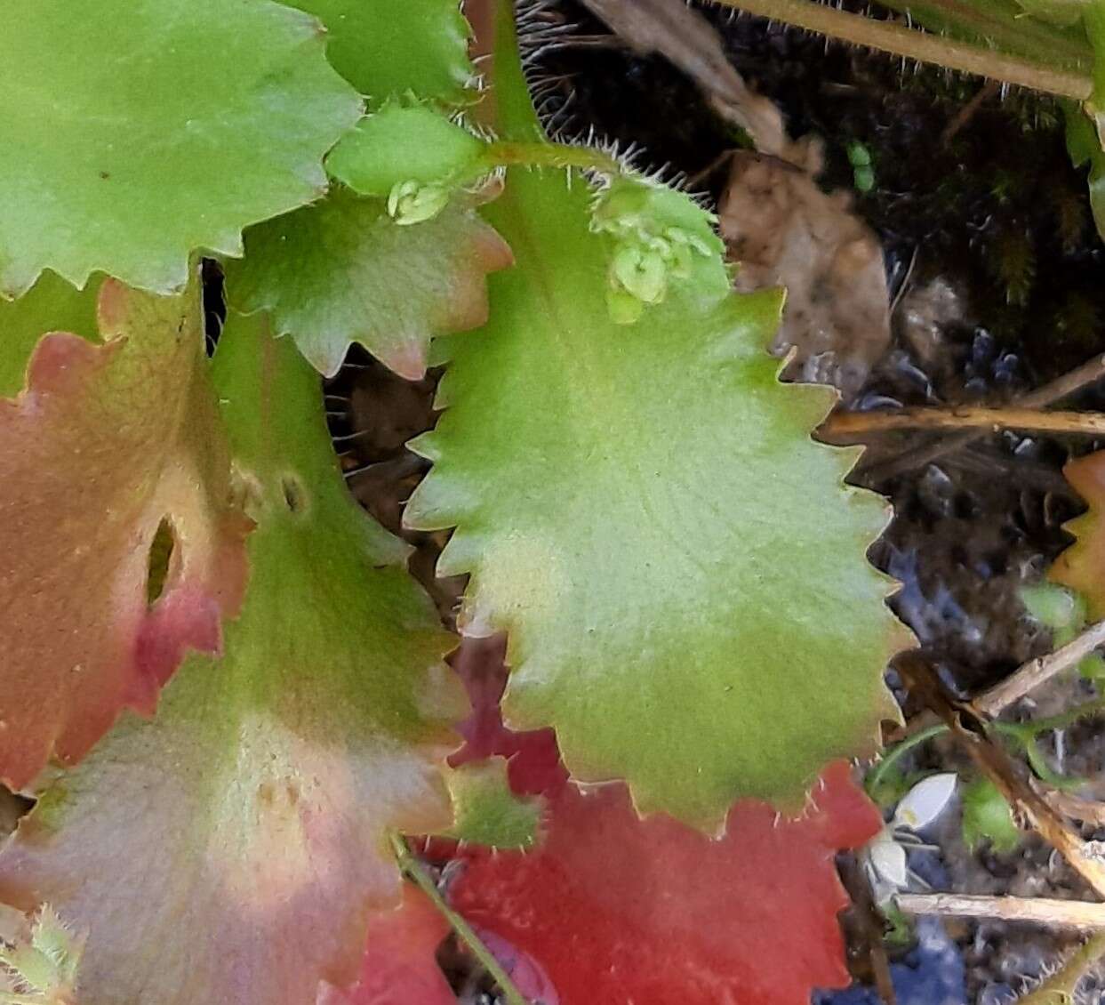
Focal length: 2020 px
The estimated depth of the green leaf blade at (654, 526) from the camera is 12.2 centimeters.
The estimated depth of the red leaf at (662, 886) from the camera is 13.5 centimeters.
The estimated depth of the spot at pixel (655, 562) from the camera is 12.2 centimeters.
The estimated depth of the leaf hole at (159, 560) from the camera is 12.1 centimeters.
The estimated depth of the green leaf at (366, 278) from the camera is 11.7 centimeters.
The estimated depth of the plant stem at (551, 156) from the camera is 10.9 centimeters.
